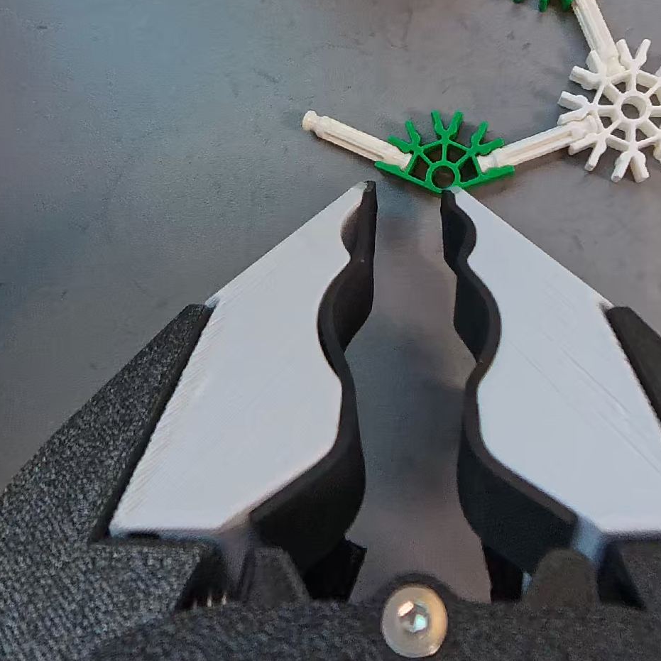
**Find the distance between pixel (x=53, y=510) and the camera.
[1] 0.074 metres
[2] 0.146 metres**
[1] 0.074 metres

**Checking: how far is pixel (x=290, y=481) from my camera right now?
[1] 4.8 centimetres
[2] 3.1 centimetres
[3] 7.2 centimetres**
[3] 7.2 centimetres

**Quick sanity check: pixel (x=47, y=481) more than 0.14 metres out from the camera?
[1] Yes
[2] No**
[2] No

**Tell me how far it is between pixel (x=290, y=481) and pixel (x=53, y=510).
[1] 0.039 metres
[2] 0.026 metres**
[2] 0.026 metres

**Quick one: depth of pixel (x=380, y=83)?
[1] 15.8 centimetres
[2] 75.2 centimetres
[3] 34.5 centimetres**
[1] 15.8 centimetres

